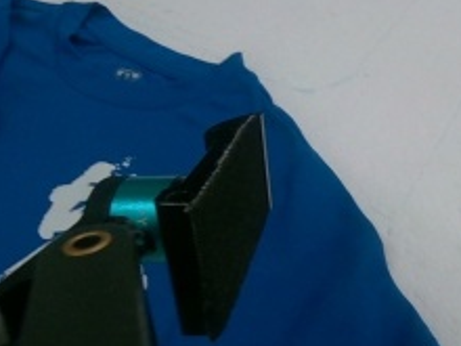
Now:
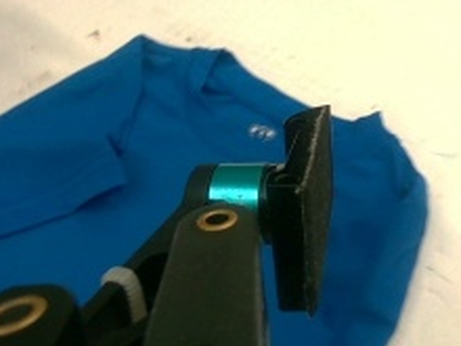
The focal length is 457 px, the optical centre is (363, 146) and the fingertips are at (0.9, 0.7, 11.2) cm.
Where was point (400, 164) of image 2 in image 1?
[258, 97]
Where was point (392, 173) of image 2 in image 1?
[250, 104]
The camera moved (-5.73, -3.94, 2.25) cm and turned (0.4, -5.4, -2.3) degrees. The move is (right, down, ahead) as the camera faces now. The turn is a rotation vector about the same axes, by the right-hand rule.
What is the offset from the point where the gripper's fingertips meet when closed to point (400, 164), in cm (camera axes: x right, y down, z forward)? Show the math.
Same point in image 1: (258, 97)
Lens distortion: small
Corrected for the turn = (258, 97) rotated by (-0.4, 5.4, 2.3) degrees = (304, 98)
Disparity in x = 304 - 400 = -96 px
Pixels from centre = 304 - 363 = -59 px
Depth = (focal length * move right - pixels from centre * move ahead) / disparity = (457 * (-5.73) - (-59) * 2.25) / (-96) = (-2618.61 - (-132.75)) / (-96) = -2485.86 / (-96) = 25.9 cm
Right of the camera = (x - centre x) * depth / focal length = (400 - 363) * 25.9 / 457 = 2.1 cm
Down from the camera = (y - centre y) * depth / focal length = (164 - 146) * 25.9 / 457 = 1.0 cm
From the fingertips = (right, down, depth) - fingertips = (2.1, 1.0, 25.9) - (0.9, 0.7, 11.2) = (1.2, 0.3, 14.7) cm
Is that point where the fingertips would close? no
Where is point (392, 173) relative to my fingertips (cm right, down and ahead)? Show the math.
Same point in image 1: (250, 104)
Lens distortion: small
Corrected for the turn = (250, 104) rotated by (-0.4, 5.4, 2.3) degrees = (297, 104)
Disparity in x = 297 - 392 = -95 px
Pixels from centre = 297 - 363 = -66 px
Depth = (focal length * move right - pixels from centre * move ahead) / disparity = (457 * (-5.73) - (-66) * 2.25) / (-95) = (-2618.61 - (-148.5)) / (-95) = -2470.11 / (-95) = 26.0 cm
Right of the camera = (x - centre x) * depth / focal length = (392 - 363) * 26.0 / 457 = 1.6 cm
Down from the camera = (y - centre y) * depth / focal length = (173 - 146) * 26.0 / 457 = 1.5 cm
From the fingertips = (right, down, depth) - fingertips = (1.6, 1.5, 26.0) - (0.9, 0.7, 11.2) = (0.7, 0.8, 14.8) cm
Is that point where the fingertips would close? no
